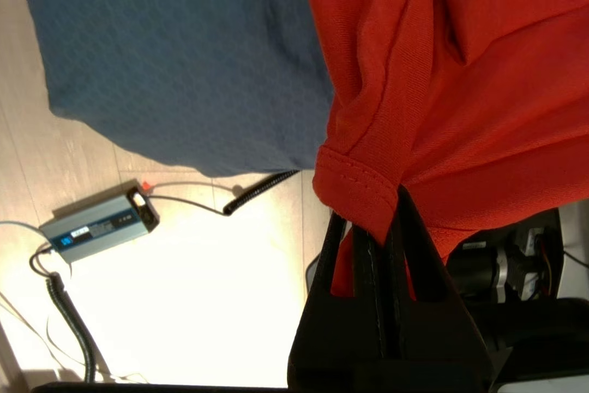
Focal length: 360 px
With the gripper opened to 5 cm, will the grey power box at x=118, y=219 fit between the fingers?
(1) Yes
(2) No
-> 2
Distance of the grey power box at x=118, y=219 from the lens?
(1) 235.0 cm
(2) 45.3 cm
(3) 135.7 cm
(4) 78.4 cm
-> 4
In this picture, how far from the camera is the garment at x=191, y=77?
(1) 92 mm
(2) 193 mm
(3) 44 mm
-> 2
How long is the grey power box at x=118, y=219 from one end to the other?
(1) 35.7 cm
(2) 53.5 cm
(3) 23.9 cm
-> 3
